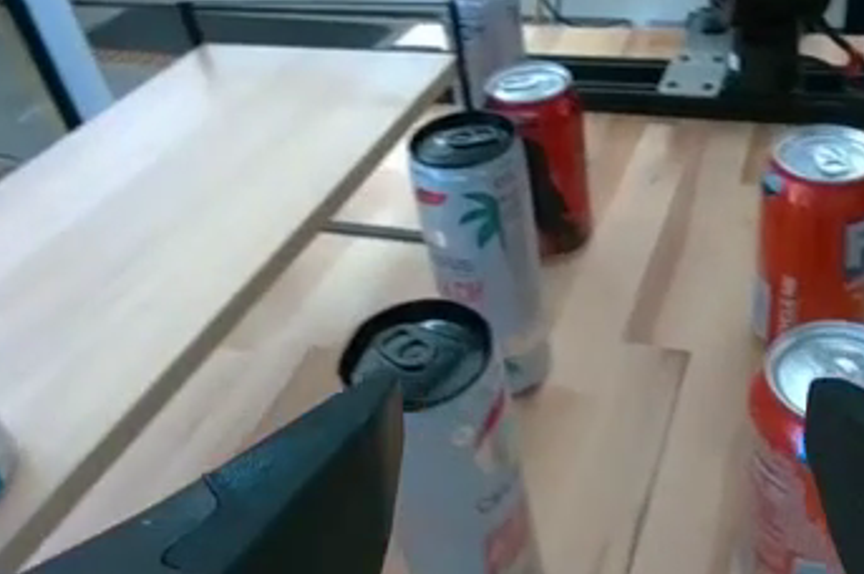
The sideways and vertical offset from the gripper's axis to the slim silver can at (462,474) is 3.4 centimetres to the left and 10.7 centimetres down.
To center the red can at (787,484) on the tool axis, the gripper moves 8.3 centimetres to the right and 12.1 centimetres down.
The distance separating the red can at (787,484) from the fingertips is 21.6 centimetres.
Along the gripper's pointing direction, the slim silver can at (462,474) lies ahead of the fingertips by 14.3 centimetres.
